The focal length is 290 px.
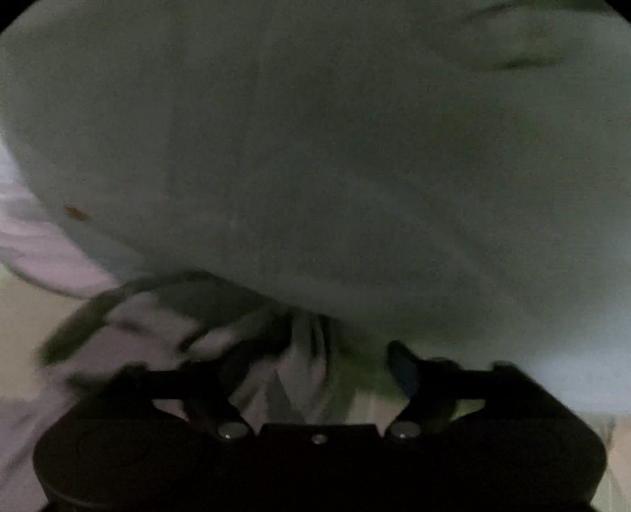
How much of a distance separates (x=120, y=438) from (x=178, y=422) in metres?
0.015

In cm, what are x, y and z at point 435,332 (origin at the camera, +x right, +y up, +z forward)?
(6.4, -3.4, 15.5)

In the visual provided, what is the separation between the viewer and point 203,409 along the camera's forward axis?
0.212 ft

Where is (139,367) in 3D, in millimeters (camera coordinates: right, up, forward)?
(-60, -31, 79)

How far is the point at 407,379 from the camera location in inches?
3.95

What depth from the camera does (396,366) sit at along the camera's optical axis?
110 millimetres

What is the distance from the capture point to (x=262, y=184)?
0.458 ft

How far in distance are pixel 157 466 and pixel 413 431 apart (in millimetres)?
53

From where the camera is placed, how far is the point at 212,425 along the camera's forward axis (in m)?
0.057

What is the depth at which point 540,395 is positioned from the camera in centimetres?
6.1

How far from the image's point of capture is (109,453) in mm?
39

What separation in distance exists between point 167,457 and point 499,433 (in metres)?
0.069

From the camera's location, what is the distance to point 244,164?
137 millimetres

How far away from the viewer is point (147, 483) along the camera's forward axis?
0.115ft

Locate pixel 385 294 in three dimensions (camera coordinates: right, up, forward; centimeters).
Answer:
(3.2, -1.1, 15.0)

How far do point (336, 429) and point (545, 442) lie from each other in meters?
0.047
